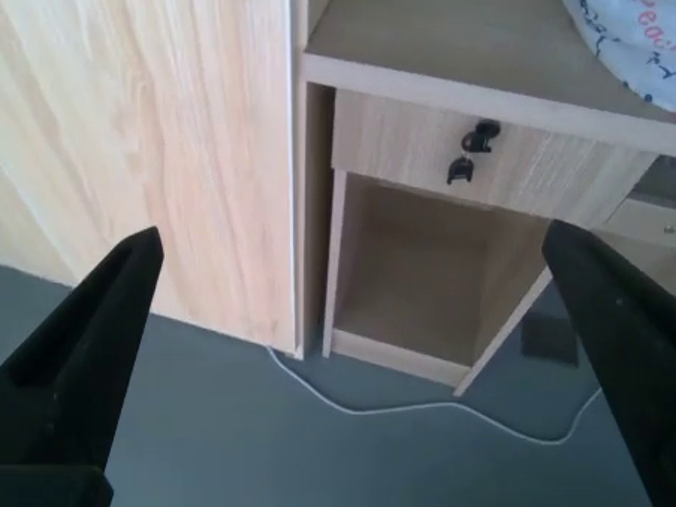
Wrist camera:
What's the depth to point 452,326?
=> 95.1 cm
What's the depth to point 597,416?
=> 102.4 cm
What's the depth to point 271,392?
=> 97.8 cm
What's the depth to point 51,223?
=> 78.3 cm
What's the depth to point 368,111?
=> 49.0 cm
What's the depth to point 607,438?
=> 100.1 cm
